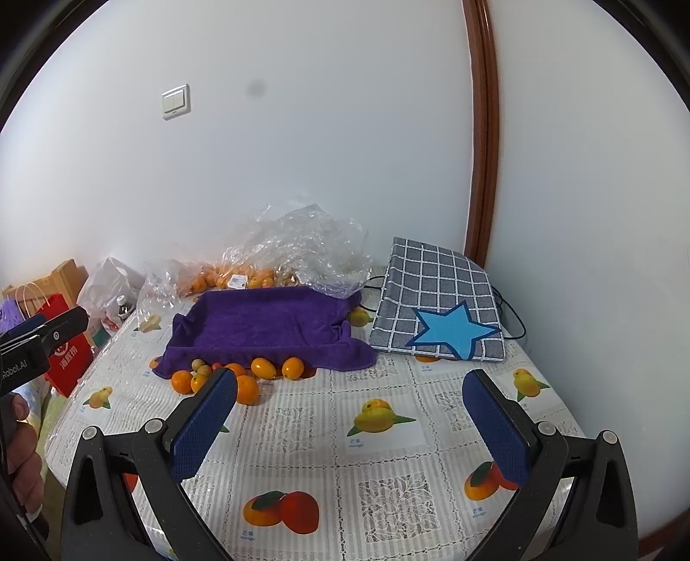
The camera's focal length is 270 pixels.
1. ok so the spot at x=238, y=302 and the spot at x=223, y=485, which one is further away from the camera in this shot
the spot at x=238, y=302
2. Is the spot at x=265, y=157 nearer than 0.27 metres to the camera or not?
no
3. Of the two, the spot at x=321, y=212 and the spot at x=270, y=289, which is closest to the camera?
the spot at x=270, y=289
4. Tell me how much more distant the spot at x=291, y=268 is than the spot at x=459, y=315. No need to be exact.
about 0.15 metres
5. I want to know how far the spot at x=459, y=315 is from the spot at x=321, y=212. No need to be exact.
about 0.42 metres
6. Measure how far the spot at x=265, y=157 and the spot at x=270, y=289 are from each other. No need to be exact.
about 0.33 metres
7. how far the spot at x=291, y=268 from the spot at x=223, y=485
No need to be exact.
about 0.50 metres
